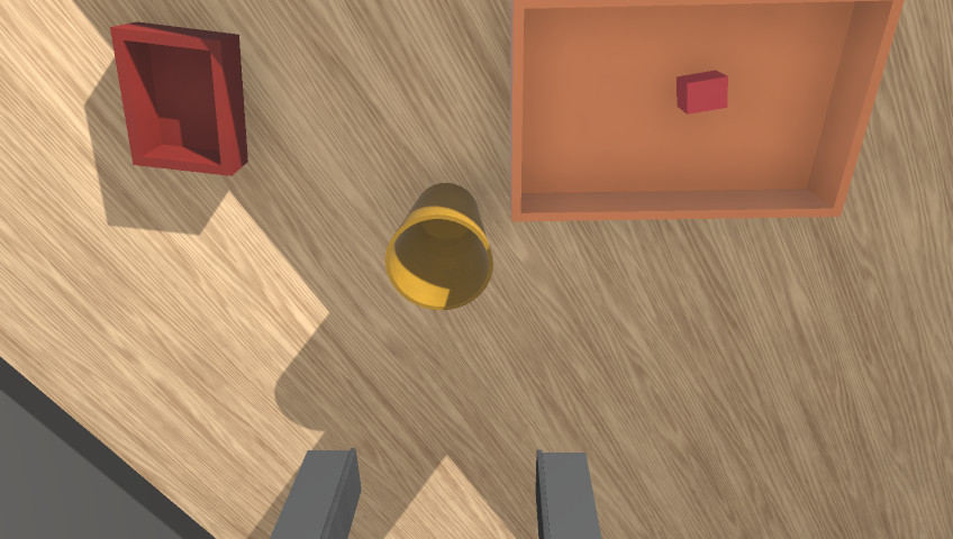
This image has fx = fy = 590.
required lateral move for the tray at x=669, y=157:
right
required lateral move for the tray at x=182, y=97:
left
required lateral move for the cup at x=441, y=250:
left
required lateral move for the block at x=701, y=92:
right
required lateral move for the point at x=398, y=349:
left
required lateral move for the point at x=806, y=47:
right
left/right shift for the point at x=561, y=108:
0.054 m to the right
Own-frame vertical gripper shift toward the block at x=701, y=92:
up
